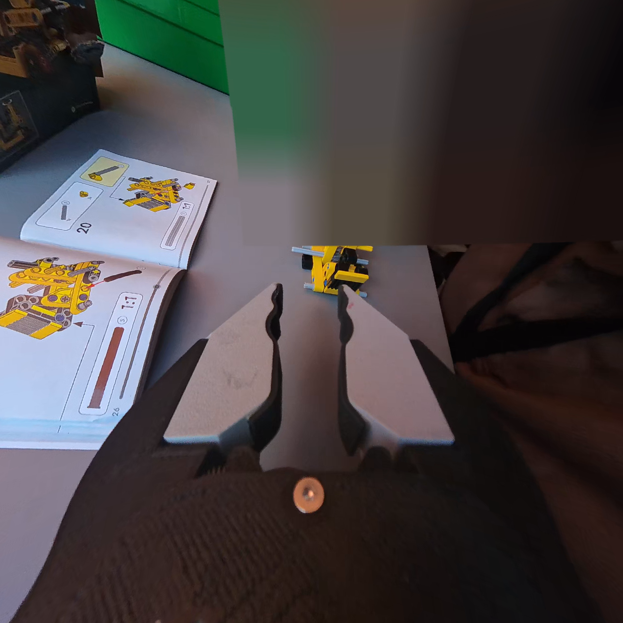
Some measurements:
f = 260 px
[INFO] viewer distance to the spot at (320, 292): 22.3 centimetres
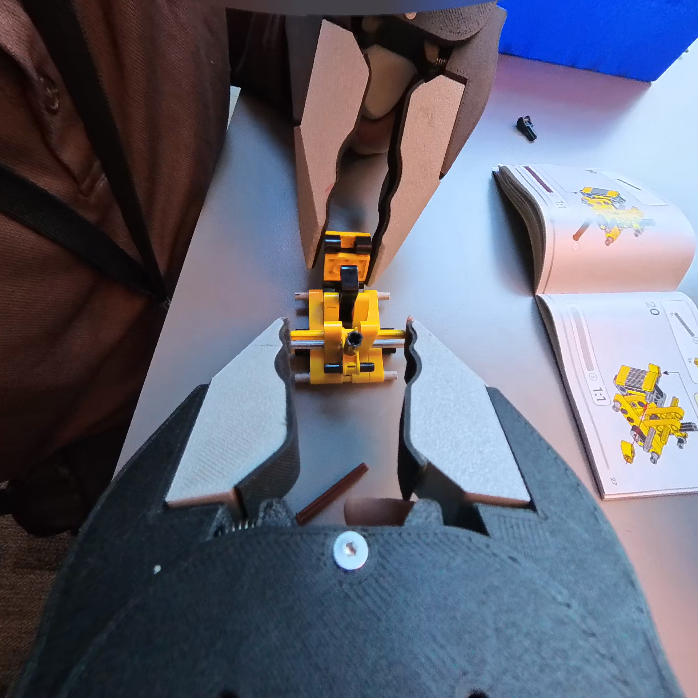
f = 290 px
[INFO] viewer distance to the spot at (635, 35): 26.4 centimetres
